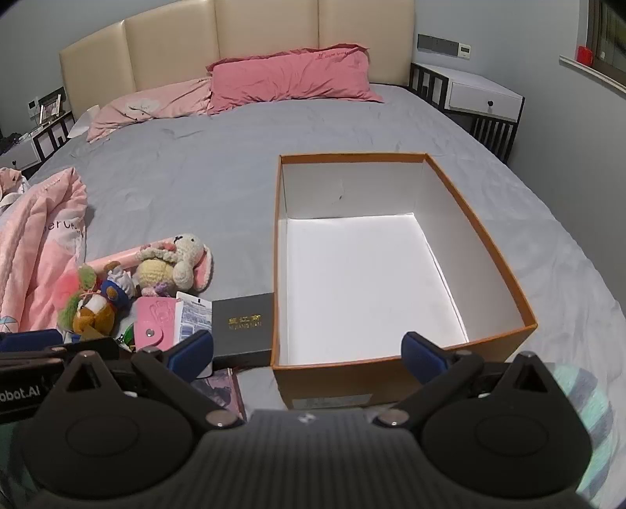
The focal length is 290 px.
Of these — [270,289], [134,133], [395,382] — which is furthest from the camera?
[134,133]

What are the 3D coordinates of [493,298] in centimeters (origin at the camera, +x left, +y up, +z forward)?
(-18.8, -3.6, 25.3)

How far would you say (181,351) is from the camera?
101mm

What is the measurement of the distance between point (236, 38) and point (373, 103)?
2.347 ft

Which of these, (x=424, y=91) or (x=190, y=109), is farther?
(x=424, y=91)

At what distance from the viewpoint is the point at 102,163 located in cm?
73.2

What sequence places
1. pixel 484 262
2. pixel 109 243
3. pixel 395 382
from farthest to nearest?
pixel 109 243
pixel 484 262
pixel 395 382

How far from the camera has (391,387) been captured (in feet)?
0.679

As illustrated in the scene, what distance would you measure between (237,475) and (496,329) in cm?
29.2

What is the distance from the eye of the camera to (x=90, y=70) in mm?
942

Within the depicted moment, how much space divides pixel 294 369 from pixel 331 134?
27.05 inches

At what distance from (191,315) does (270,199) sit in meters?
0.280

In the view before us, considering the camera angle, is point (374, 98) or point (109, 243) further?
point (374, 98)

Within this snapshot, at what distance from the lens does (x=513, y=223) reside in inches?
18.57

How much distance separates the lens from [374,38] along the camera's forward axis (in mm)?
1062

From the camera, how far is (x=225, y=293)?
0.378 metres

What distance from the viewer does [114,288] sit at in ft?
1.050

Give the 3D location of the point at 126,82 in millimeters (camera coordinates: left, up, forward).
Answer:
(894, 896, 1053)

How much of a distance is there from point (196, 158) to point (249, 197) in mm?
260

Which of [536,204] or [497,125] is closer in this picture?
[536,204]

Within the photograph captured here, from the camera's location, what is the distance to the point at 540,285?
0.365 meters

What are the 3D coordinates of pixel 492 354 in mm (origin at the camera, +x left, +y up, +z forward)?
(-158, -78, 205)

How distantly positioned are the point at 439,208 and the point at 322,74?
944mm
